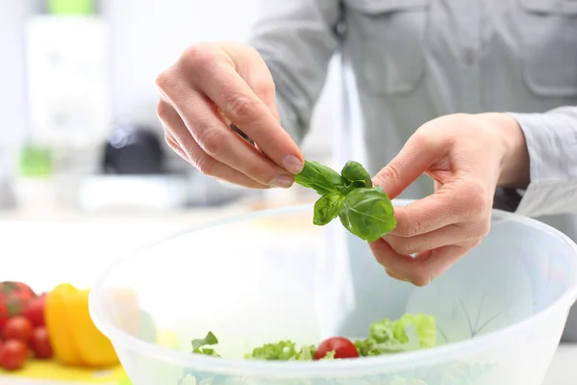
* **camera depth of the yellow bell pepper:** 97.1 centimetres
* **closest between pixel (262, 39) and the green leafy vegetable at pixel (349, 199):** the green leafy vegetable at pixel (349, 199)
* **measured depth of the red cherry tomato at pixel (338, 347):** 81.6 centimetres
* **nearest to cam (pixel (394, 82)|pixel (204, 278)):** pixel (204, 278)
* **lens-to-pixel (254, 253) distance:** 89.2 centimetres
